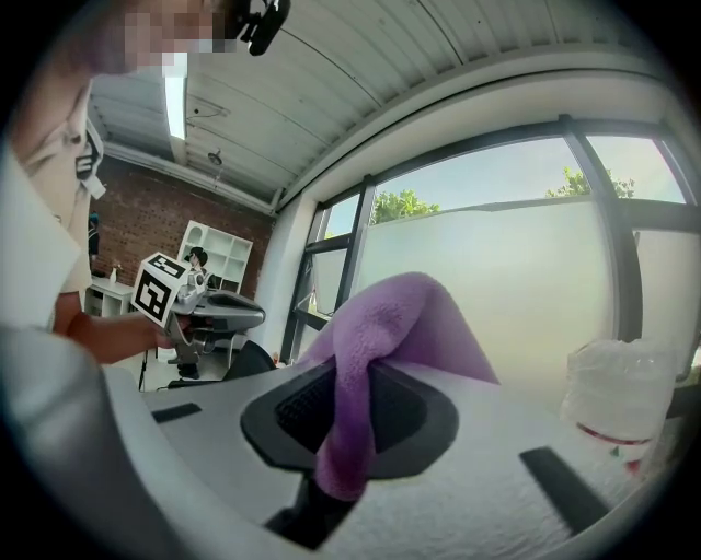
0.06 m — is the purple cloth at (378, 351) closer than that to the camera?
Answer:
No.
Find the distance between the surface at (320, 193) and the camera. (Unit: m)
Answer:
2.0 m.
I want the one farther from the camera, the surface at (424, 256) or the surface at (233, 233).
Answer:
The surface at (233, 233).
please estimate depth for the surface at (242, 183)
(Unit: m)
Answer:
2.4 m.
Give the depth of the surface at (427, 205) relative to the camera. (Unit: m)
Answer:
1.1 m.
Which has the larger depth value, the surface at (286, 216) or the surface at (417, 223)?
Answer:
The surface at (286, 216).
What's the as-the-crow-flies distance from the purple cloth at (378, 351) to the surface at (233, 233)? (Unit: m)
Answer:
3.2 m.
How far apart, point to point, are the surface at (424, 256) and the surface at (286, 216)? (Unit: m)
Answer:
2.2 m.
